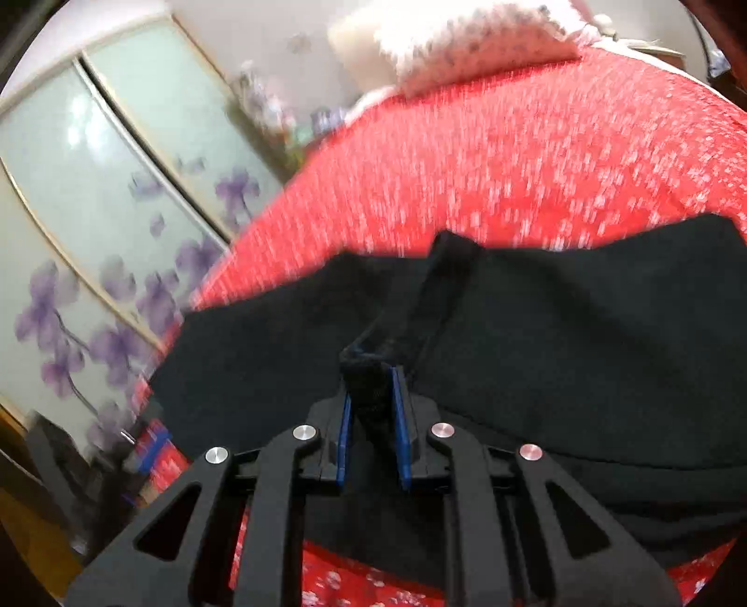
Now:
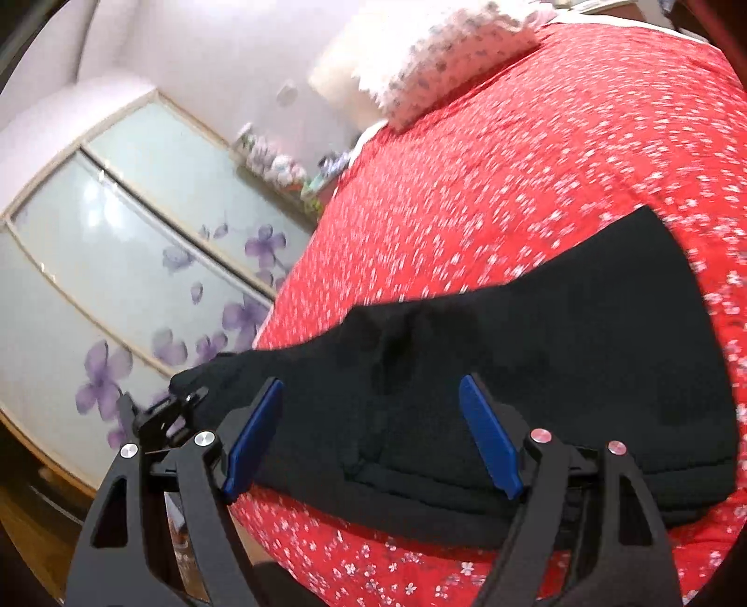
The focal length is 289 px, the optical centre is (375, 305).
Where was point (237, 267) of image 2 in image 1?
[204, 206]
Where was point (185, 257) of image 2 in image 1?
[155, 188]
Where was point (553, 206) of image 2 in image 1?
[596, 193]
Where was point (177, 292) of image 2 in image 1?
[138, 224]
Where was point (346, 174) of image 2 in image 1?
[340, 129]
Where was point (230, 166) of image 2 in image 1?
[222, 103]
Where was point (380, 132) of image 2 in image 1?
[386, 97]
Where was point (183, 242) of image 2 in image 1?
[156, 172]
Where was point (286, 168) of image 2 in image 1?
[277, 114]
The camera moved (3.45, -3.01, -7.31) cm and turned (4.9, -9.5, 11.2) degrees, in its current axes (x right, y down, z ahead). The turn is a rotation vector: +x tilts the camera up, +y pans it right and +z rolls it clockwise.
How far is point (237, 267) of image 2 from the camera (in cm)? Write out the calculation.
Match in image 1: (204, 206)
Lens distortion: too large to triangulate
Estimated depth: about 180.1 cm
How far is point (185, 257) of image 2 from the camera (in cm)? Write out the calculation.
Match in image 1: (155, 188)
Lens distortion: too large to triangulate
Estimated depth: about 157.1 cm
